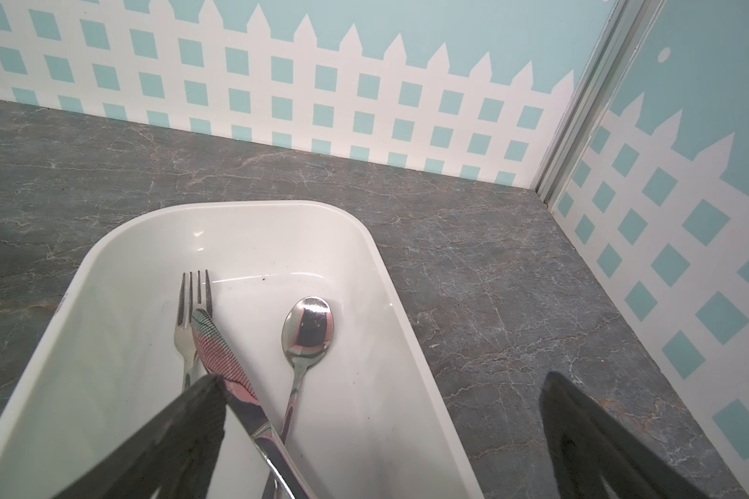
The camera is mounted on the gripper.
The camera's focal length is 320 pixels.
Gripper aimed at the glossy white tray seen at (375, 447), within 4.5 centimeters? no
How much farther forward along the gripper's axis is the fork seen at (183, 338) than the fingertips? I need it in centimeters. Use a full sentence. Only counting the approach direction, the fork seen at (183, 338) is forward of the fingertip plane by 9.6 centimeters.
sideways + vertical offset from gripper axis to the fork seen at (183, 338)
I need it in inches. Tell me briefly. It's 5.1 inches left and 3.1 inches down.
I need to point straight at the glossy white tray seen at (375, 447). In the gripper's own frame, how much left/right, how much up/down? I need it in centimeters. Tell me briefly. It's 0.2 centimeters left and 10.4 centimeters down.
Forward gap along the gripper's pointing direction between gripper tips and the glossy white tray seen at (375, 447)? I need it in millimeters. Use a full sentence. In the pointing direction, the distance still to close between the jaws and the glossy white tray seen at (375, 447) is 45 millimeters.
